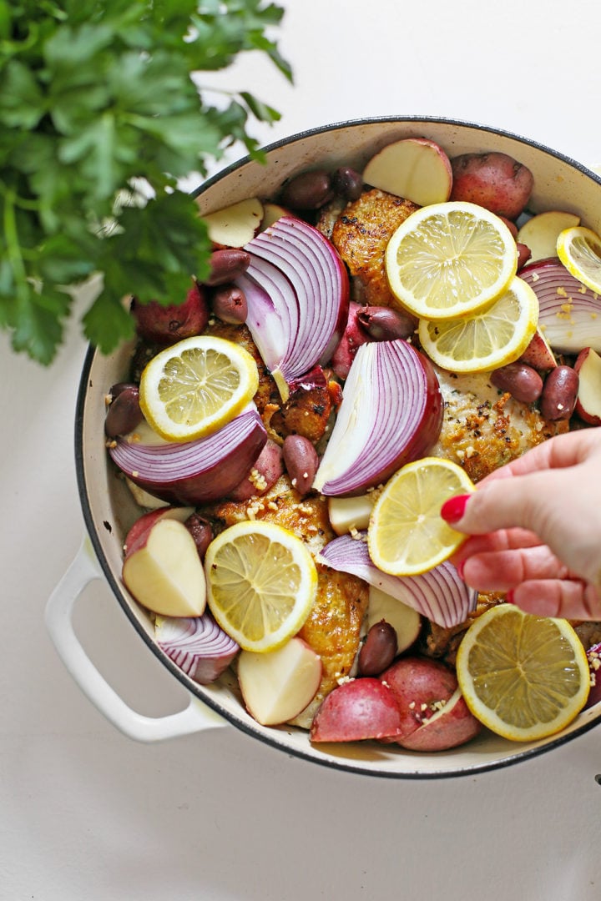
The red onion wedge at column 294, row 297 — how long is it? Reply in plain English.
The estimate for the length of the red onion wedge at column 294, row 297 is 8.4 centimeters.

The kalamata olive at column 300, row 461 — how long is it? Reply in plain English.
The estimate for the length of the kalamata olive at column 300, row 461 is 2.7 centimeters.

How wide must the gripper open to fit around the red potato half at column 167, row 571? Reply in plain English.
Side to side, the width of the red potato half at column 167, row 571 is about 4.2 centimeters.

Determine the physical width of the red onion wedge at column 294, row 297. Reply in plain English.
The red onion wedge at column 294, row 297 has a width of 4.6 centimeters.

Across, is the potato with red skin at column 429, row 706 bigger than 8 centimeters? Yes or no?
No

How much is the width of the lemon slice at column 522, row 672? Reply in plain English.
The lemon slice at column 522, row 672 is roughly 5.9 centimeters across.

